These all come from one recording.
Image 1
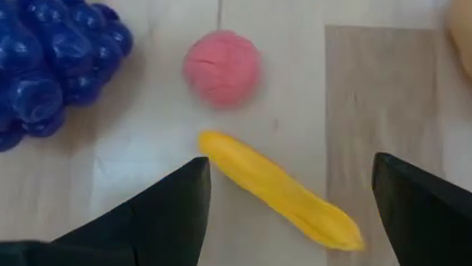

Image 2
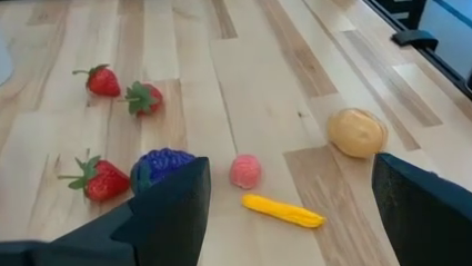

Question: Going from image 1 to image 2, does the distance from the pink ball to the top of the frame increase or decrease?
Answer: increase

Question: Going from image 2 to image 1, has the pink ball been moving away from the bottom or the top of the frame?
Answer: the bottom

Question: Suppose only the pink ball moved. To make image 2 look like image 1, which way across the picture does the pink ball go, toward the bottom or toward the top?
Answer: toward the top

